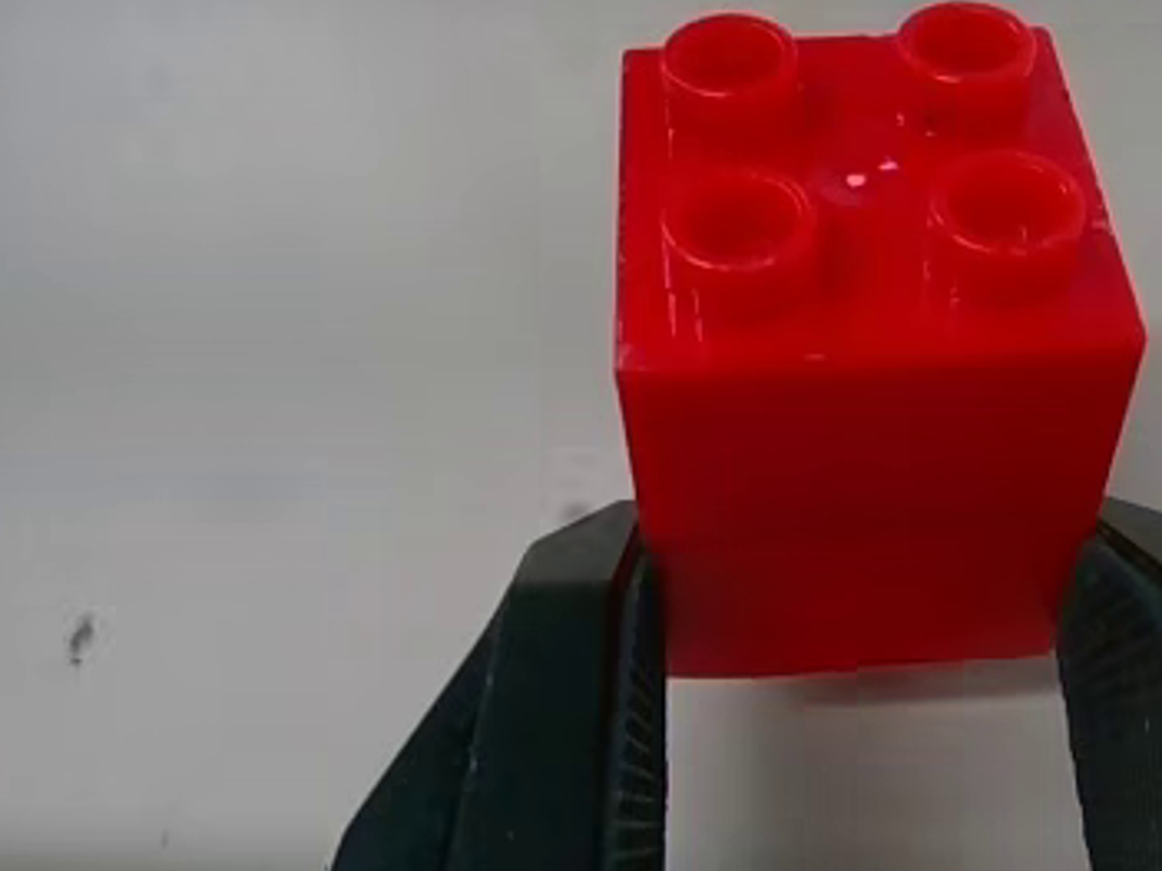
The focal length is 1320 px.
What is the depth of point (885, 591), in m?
0.089
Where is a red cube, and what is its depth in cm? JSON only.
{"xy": [878, 346], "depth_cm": 7.6}
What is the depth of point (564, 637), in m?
0.075
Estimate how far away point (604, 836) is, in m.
0.062
